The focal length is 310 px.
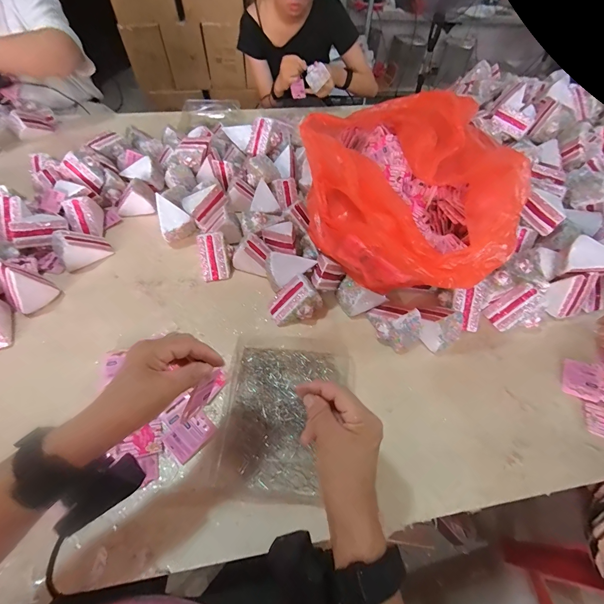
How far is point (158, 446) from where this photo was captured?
423mm

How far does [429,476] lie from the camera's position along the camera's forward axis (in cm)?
42.8

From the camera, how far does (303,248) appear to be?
634 mm

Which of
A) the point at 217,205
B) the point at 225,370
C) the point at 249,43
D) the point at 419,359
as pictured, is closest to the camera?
the point at 225,370

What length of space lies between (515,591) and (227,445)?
1208 mm

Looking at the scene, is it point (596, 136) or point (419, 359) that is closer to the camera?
point (419, 359)

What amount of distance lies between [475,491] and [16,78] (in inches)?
54.51

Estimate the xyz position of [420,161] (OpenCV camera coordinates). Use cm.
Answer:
(20.0, -23.6, 51.9)

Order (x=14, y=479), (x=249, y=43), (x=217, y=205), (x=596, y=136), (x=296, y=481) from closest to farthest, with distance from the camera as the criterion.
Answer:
(x=14, y=479)
(x=296, y=481)
(x=217, y=205)
(x=596, y=136)
(x=249, y=43)

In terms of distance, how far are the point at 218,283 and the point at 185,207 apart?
0.20 metres

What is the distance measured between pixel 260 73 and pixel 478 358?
2300 millimetres

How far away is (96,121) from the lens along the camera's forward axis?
100.1 centimetres

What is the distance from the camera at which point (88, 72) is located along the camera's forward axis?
98.0cm

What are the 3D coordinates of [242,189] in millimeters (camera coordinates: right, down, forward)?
(-141, -265, 722)

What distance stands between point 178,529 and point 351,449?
0.27 metres

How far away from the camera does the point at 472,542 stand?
104.6cm

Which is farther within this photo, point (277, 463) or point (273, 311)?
point (273, 311)

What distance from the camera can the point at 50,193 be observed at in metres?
0.67

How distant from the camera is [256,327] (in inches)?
21.27

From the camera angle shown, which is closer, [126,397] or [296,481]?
[126,397]

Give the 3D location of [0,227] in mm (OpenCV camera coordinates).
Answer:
(-606, -150, 618)

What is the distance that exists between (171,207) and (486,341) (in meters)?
0.67

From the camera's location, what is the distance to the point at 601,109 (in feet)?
3.72
